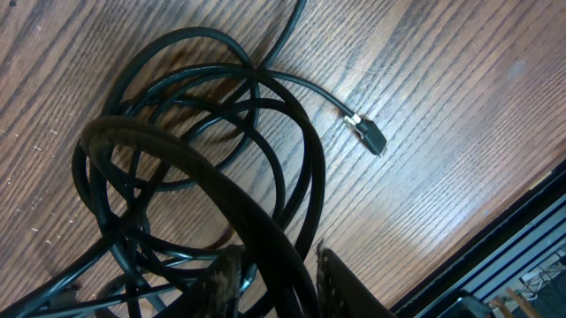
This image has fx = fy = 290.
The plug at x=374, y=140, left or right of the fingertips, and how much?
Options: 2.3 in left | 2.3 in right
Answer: 2.3 in right
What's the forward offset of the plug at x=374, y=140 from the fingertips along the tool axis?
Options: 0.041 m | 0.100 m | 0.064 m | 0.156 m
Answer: 0.100 m
